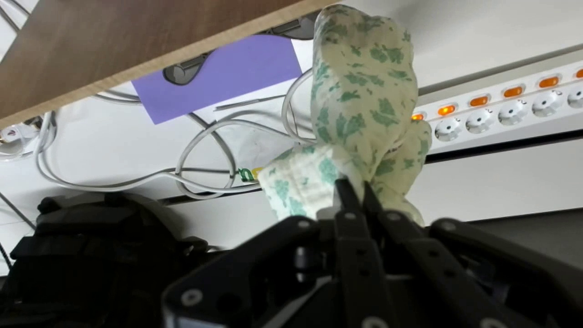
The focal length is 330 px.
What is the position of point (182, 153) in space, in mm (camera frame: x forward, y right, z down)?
(606, -201, -22)

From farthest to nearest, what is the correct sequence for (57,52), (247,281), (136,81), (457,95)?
1. (136,81)
2. (457,95)
3. (57,52)
4. (247,281)

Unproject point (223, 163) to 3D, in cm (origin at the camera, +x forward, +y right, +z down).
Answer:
(61.1, -12.8, -0.3)

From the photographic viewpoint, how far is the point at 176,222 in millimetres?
724

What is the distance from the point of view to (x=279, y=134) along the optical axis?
54.6 cm

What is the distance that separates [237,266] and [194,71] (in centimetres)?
46.3

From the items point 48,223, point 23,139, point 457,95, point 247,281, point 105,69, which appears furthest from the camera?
point 48,223

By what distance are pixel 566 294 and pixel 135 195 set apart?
70.8 centimetres

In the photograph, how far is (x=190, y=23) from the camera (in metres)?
0.25

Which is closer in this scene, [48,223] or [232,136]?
[232,136]

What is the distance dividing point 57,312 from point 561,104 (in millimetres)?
851

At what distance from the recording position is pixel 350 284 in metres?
0.08

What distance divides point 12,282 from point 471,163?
2.970 feet

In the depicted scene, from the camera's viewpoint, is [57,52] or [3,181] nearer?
[57,52]

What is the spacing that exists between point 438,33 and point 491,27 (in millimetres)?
66

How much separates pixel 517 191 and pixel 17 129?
2.837 ft

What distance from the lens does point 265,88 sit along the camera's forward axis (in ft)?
1.69

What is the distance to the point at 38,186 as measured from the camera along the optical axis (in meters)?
0.69

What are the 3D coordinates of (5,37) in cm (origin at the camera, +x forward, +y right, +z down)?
(50.4, -43.4, -19.4)

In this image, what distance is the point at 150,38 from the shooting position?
257 mm

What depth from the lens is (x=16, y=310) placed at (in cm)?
61.5

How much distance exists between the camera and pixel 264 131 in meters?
0.55

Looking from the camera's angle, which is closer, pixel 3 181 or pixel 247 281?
pixel 247 281
